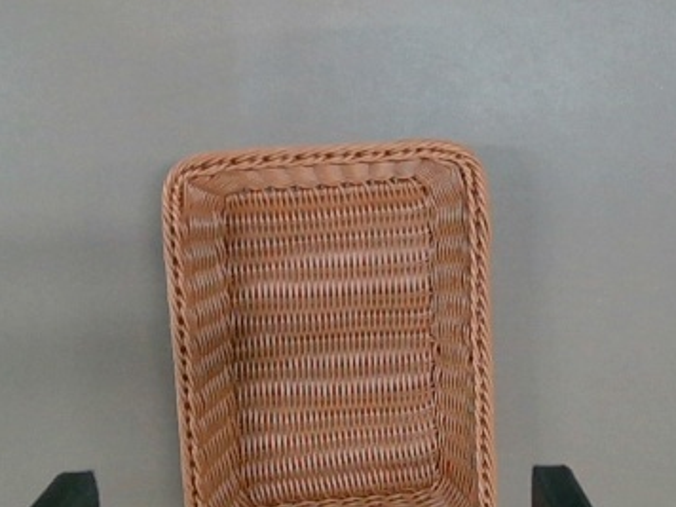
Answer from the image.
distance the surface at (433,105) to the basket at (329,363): 23.4cm
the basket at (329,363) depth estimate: 63.2cm
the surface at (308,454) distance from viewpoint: 64.7cm
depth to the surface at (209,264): 60.2cm
